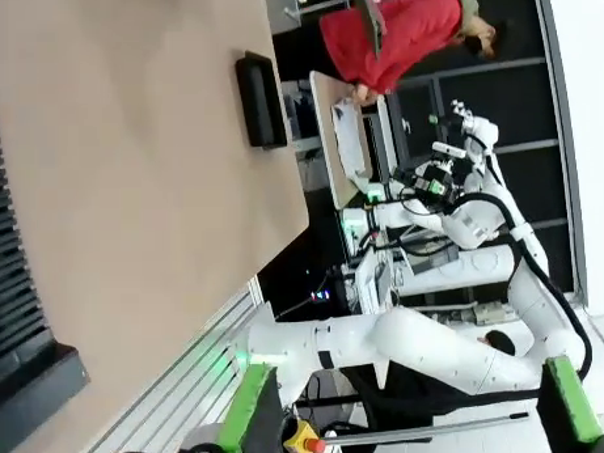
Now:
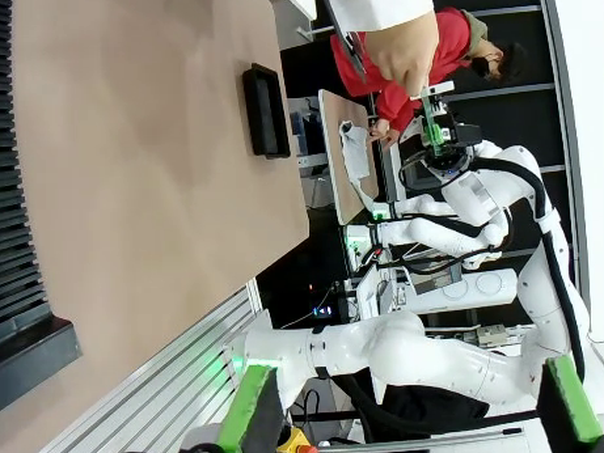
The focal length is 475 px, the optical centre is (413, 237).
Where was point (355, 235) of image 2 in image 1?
[352, 218]
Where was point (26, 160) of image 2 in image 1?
[15, 176]
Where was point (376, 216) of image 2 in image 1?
[371, 198]
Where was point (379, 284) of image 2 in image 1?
[377, 267]
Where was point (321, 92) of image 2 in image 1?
[312, 74]
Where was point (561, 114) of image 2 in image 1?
[553, 88]
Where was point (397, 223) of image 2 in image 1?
[393, 205]
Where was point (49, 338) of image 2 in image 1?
[54, 368]
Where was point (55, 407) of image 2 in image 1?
[65, 436]
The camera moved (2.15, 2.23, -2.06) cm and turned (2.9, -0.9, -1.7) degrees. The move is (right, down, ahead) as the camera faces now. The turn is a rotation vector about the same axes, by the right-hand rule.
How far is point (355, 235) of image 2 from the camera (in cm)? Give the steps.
Match in image 1: (352, 218)
Lens distortion: small
With the camera's turn undone = (352, 218) rotated by (-2.9, 0.9, 1.7) degrees = (360, 240)
Parallax in x = 360 - 355 = 5 px, too small to triangulate
Depth ≈ 211.6 cm
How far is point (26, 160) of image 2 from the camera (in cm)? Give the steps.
Match in image 1: (15, 176)
Lens distortion: too large to triangulate
Depth ≈ 31.0 cm
